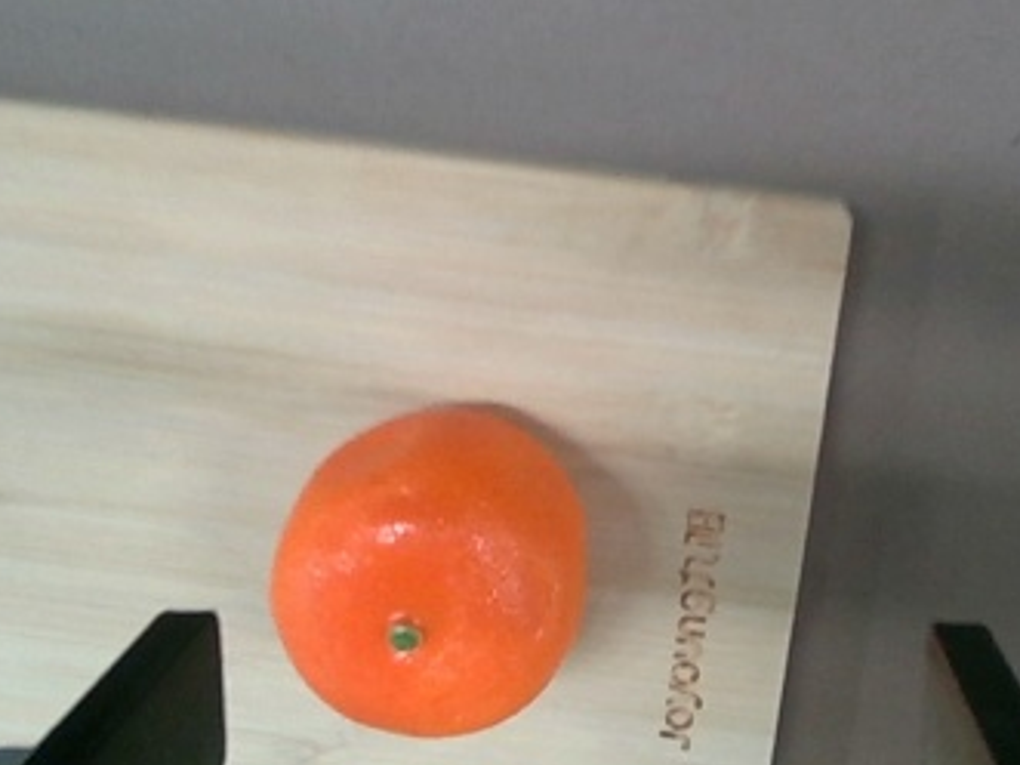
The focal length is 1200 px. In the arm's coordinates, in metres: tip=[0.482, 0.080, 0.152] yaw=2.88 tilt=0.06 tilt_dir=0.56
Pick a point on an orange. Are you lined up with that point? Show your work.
Orange: at (432, 547)
Going straight down, the gripper lands at: (634, 399)
Gap right in the picture ≈ -0.042 m
Gap up in the picture ≈ -0.018 m
Picture right, in the arm's axes = (cos(yaw), sin(yaw)) = (cos(2.88), sin(2.88)) = (-0.966, 0.259)
Picture up, in the arm's axes = (-sin(yaw), cos(yaw)) = (-0.259, -0.966)
Move = gap right × picture right + gap up × picture up = -0.042 × (-0.966, 0.259) + (-0.018) × (-0.259, -0.966) = (0.045, 0.007) m
Goal = tip + move = (0.482, 0.080) + (0.045, 0.007) = (0.527, 0.087) m
Distance to move = √(0.045² + 0.007²) = 0.046 m
Lined up (within 0.02 m)? 0.046 ≥ 0.02, so no
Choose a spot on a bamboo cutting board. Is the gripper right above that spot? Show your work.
Bamboo cutting board: at (130, 322)
Going straight down, the gripper lands at: (634, 399)
Gap right in the picture ≈ -0.132 m
Gap up in the picture ≈ 0.023 m
Picture right, in the arm's axes = (cos(yaw), sin(yaw)) = (cos(2.88), sin(2.88)) = (-0.966, 0.259)
Picture up, in the arm's axes = (-sin(yaw), cos(yaw)) = (-0.259, -0.966)
Move = gap right × picture right + gap up × picture up = -0.132 × (-0.966, 0.259) + 0.023 × (-0.259, -0.966) = (0.122, -0.056) m
Goal = tip + move = (0.482, 0.080) + (0.122, -0.056) = (0.604, 0.024) m
Distance to move = √(0.122² + (-0.056)²) = 0.134 m
Lined up (within 0.02 m)? 0.134 ≥ 0.02, so no
